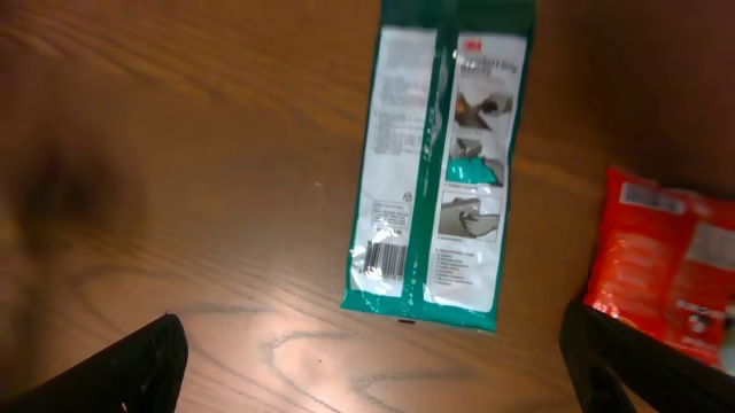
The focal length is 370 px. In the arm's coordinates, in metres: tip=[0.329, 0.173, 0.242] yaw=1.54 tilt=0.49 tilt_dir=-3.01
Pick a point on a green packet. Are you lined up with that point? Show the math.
Green packet: pixel (453, 47)
Where the gripper would land: (388, 258)
Gap right in the picture ≈ 0.057 m
Gap up in the picture ≈ 0.186 m
Picture right, in the arm's axes = (cos(yaw), sin(yaw)) = (cos(1.54), sin(1.54)) = (0.031, 1.000)
Picture up, in the arm's axes = (-sin(yaw), cos(yaw)) = (-1.000, 0.031)
Move = gap right × picture right + gap up × picture up = 0.057 × (0.031, 1.000) + 0.186 × (-1.000, 0.031) = (-0.184, 0.063) m
Target = tip + move = (0.329, 0.173) + (-0.184, 0.063) = (0.145, 0.236) m
Distance to move = √((-0.184)² + 0.063²) = 0.194 m
Lined up (within 0.02 m)? 0.194 ≥ 0.02, so no
